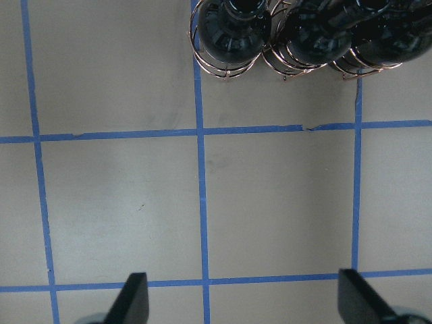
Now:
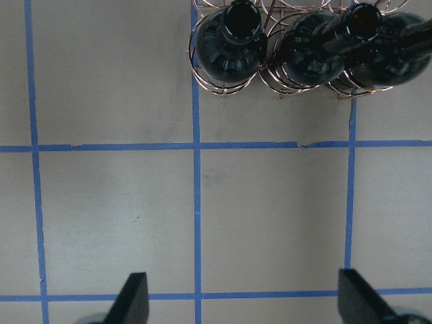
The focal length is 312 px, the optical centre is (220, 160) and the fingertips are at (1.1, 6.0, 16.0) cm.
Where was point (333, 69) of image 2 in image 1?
[340, 47]
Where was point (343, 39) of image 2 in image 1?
[353, 11]
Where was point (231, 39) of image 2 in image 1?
[236, 14]
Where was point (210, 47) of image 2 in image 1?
[213, 27]
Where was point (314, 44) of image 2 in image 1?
[321, 20]
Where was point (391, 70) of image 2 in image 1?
[399, 46]
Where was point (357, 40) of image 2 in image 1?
[367, 11]
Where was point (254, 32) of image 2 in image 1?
[259, 5]
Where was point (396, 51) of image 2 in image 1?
[406, 25]
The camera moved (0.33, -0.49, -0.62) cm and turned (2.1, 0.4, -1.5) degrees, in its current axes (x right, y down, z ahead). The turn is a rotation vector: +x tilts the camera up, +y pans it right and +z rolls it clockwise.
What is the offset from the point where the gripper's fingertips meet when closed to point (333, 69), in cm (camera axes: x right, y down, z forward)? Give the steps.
In image 1: (340, 47)
Lens distortion: small
Without the rotation = (340, 47) rotated by (-2.1, -0.4, 1.5) degrees = (339, 63)
Shift in x = 339 - 333 = 6 px, too small to triangulate
Depth by eye ≈ 30.3 cm
Right of the camera = (x - centre x) · depth / focal length = (333 - 220) · 30.3 / 312 = 11.0 cm
Down from the camera = (y - centre y) · depth / focal length = (69 - 160) · 30.3 / 312 = -8.8 cm
From the fingertips = (right, down, depth) - fingertips = (11.0, -8.8, 30.3) - (1.1, 6.0, 16.0) = (9.9, -14.8, 14.3) cm
Would the fingertips close on that exact spot? no
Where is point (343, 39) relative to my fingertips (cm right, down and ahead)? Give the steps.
In image 1: (353, 11)
Lens distortion: small
Without the rotation = (353, 11) rotated by (-2.1, -0.4, 1.5) degrees = (352, 29)
Shift in y = 29 - 39 = -10 px
Pixels from centre = 29 - 160 = -131 px
Depth = (focal length · move down - pixels from centre · move ahead) / shift = (312 · (-0.49) - (-131) · (-0.62)) / (-10) = (-152.88 - 81.22) / (-10) = -234.1 / (-10) = 23.4 cm
Right of the camera = (x - centre x) · depth / focal length = (343 - 220) · 23.4 / 312 = 9.2 cm
Down from the camera = (y - centre y) · depth / focal length = (39 - 160) · 23.4 / 312 = -9.1 cm
From the fingertips = (right, down, depth) - fingertips = (9.2, -9.1, 23.4) - (1.1, 6.0, 16.0) = (8.1, -15.1, 7.4) cm
Would the fingertips close on that exact spot? no
